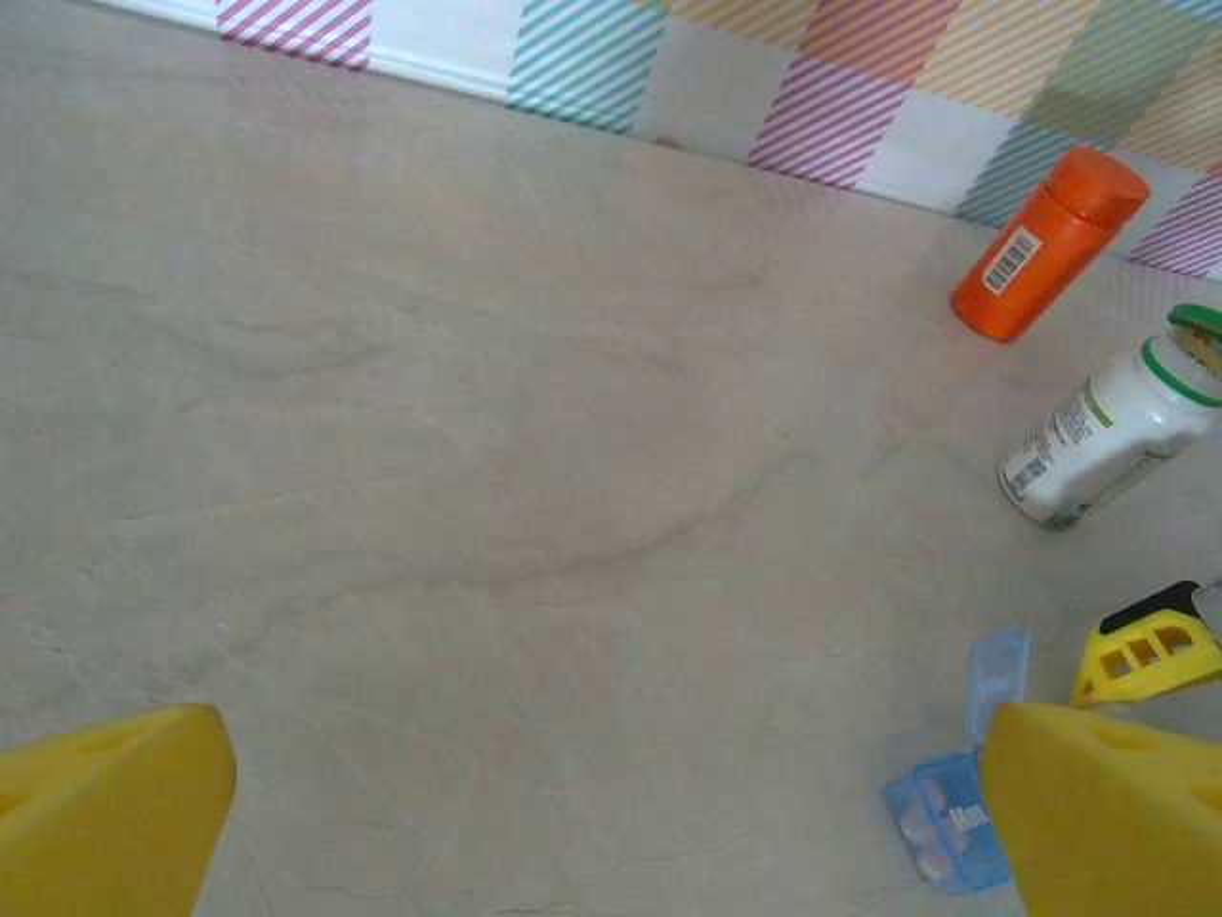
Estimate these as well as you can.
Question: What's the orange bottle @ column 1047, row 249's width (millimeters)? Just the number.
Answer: 51

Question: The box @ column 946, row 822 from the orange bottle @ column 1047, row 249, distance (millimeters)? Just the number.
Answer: 337

